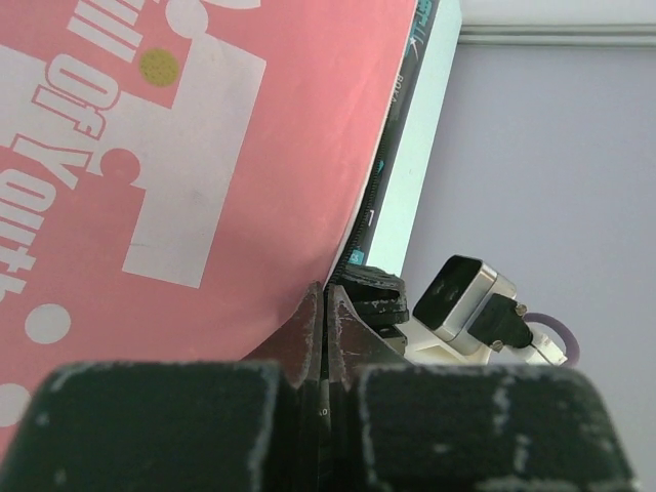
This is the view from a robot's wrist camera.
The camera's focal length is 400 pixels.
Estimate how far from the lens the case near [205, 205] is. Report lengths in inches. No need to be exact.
Roughly 6 in.
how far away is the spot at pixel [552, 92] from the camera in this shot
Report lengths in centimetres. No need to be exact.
It's roughly 75 cm from the lens.
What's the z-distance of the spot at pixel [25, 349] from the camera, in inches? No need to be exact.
The spot at pixel [25, 349] sits about 5 in away.
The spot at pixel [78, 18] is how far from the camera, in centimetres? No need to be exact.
That's 13 cm.
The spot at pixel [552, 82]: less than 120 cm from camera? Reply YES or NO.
YES
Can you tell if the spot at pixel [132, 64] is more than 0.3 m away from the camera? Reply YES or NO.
NO
